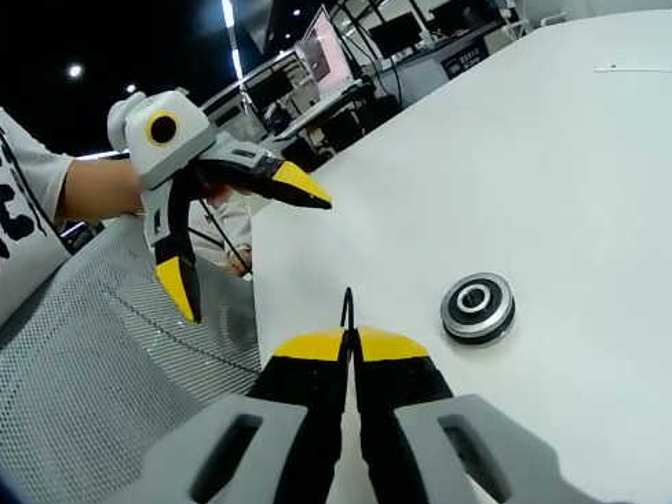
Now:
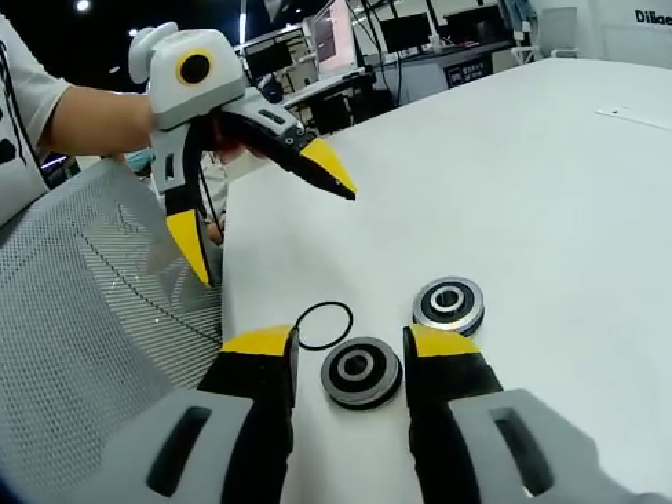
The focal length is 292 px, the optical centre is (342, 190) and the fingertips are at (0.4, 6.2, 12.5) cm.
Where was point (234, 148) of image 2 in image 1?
[222, 190]
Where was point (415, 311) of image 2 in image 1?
[443, 316]
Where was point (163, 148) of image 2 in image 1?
[152, 205]
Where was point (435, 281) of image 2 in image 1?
[460, 282]
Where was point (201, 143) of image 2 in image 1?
[188, 194]
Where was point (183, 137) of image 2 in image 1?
[168, 191]
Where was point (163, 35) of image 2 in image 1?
[132, 105]
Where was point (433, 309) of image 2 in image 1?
[460, 311]
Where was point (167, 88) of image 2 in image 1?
[143, 152]
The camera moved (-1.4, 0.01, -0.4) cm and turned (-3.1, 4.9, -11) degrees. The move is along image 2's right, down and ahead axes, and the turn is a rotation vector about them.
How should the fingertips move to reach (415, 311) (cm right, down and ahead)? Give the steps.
In image 1: (443, 316)
Lens distortion: large, but it has little effect on this depth
Without the rotation = (443, 316) rotated by (3.1, -4.9, 11) degrees = (391, 309)
Shift in x = 391 - 415 = -24 px
Pixels from centre = 391 - 342 = 49 px
Depth = (focal length * move right - pixels from centre * move ahead) / shift = (292 * (-1.4) - 49 * (-0.4)) / (-24) = (-408.8 - (-19.6)) / (-24) = -389.2 / (-24) = 16.2 cm
Right of the camera: about 4.4 cm
Down from the camera: about 7.3 cm
From the fingertips = (right, down, depth) - fingertips = (4.4, 7.3, 16.2) - (0.4, 6.2, 12.5) = (4.0, 1.1, 3.7) cm
Between the fingers? no
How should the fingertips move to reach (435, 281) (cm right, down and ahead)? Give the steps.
In image 1: (460, 282)
Lens distortion: large, but it has little effect on this depth
Without the rotation = (460, 282) rotated by (3.1, -4.9, 11) degrees = (413, 280)
Shift in x = 413 - 435 = -22 px
Pixels from centre = 413 - 342 = 71 px
Depth = (focal length * move right - pixels from centre * move ahead) / shift = (292 * (-1.4) - 71 * (-0.4)) / (-22) = (-408.8 - (-28.4)) / (-22) = -380.4 / (-22) = 17.3 cm
Right of the camera: about 5.9 cm
Down from the camera: about 5.8 cm
From the fingertips = (right, down, depth) - fingertips = (5.9, 5.8, 17.3) - (0.4, 6.2, 12.5) = (5.5, -0.4, 4.8) cm
Between the fingers? no
